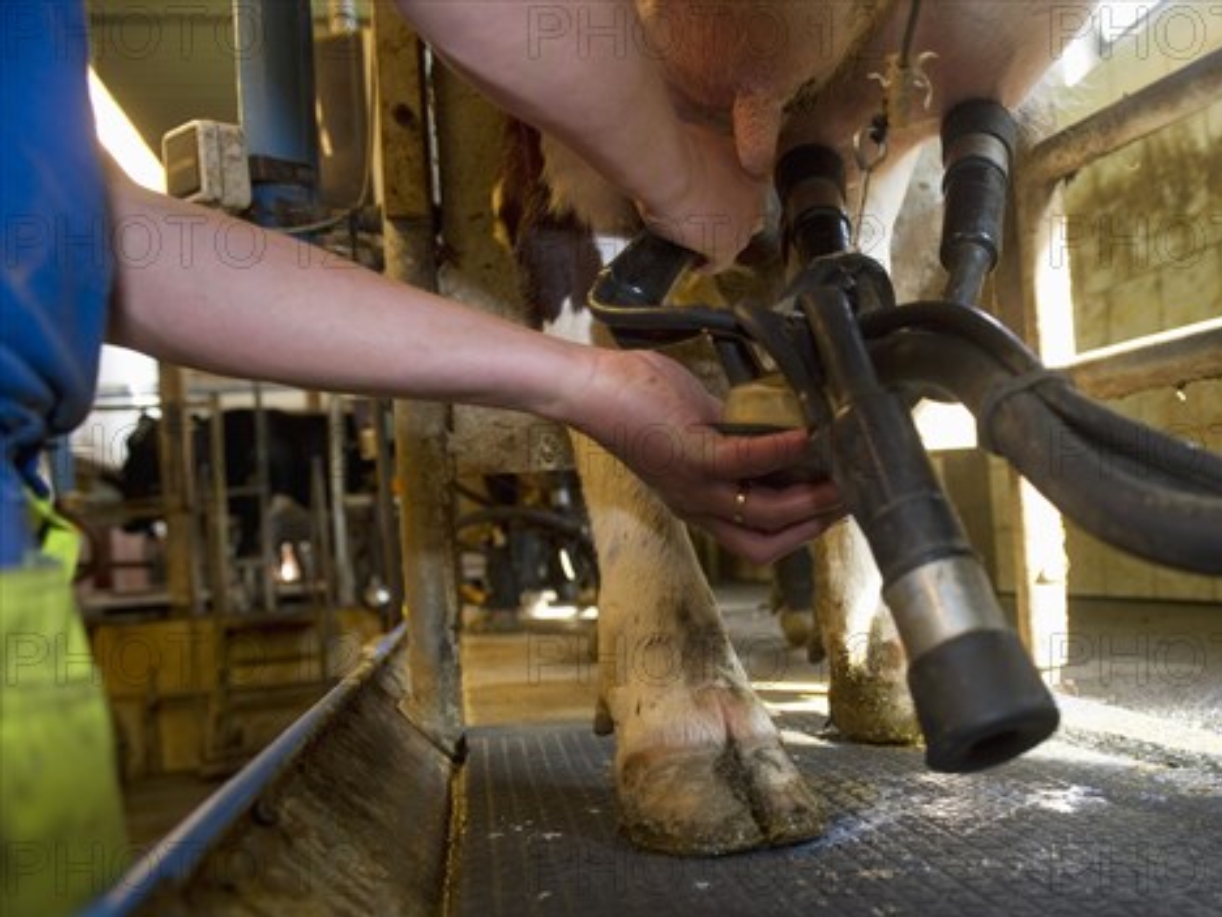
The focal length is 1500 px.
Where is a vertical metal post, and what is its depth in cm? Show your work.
Pixel: (1056, 346)
Edges: (1024, 184), (1050, 680)
Apparent span = sqrt((1050 - 1024)**2 + (680 - 184)**2) = 497 px
True span ~ 63.1 cm
Distance = focal length * true span / apparent span = 1500 * 63.1 / 497 = 190.4 cm
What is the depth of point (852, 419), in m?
1.000
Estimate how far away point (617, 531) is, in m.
1.446
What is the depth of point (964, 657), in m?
0.938
